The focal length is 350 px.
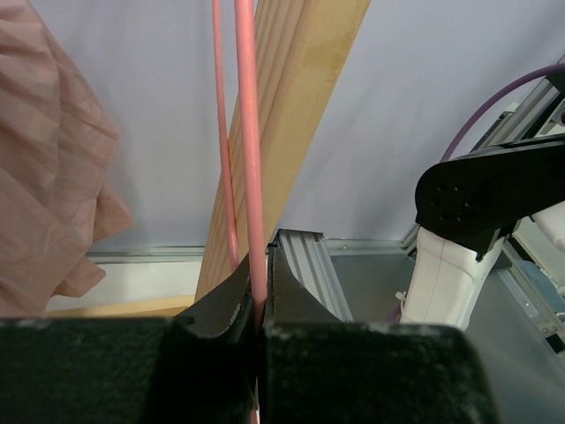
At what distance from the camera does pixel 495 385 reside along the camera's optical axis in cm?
58.4

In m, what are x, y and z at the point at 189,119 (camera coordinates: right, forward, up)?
(-0.115, 0.438, 0.122)

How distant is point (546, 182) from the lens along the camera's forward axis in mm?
216

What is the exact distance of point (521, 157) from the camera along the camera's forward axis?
22.1 cm

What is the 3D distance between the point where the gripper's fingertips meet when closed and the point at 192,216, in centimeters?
44.8

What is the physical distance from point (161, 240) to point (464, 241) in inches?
18.93

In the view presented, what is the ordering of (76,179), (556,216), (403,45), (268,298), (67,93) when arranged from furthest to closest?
(403,45)
(76,179)
(67,93)
(556,216)
(268,298)

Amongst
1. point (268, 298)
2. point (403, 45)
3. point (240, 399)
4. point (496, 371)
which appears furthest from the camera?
point (496, 371)

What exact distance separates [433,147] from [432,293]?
12.73 inches

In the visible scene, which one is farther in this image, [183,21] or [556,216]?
[183,21]

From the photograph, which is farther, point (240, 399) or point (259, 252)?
point (259, 252)

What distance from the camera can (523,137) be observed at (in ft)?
1.730

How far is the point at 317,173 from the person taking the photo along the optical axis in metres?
0.564

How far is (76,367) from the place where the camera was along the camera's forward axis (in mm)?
31

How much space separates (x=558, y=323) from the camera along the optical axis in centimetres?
70.4

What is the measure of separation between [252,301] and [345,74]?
1.351ft

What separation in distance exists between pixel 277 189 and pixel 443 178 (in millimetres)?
181

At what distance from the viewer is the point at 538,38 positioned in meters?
0.448

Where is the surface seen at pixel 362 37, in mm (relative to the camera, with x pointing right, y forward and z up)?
(96, 405, 209)

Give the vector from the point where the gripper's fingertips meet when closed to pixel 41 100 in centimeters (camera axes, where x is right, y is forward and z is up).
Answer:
(-15.0, 7.3, 9.2)

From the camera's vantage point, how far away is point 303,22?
0.097m

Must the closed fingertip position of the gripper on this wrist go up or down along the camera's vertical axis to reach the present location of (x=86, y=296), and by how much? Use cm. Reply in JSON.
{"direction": "down", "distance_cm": 9.7}

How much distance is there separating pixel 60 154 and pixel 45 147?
1.93 inches

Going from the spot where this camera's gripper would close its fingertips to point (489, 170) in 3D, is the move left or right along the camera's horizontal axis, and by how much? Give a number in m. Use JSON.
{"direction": "right", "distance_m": 0.149}

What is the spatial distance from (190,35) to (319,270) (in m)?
0.434

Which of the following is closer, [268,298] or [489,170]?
[268,298]

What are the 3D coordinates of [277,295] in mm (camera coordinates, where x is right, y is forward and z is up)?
(-1, 92, -21)
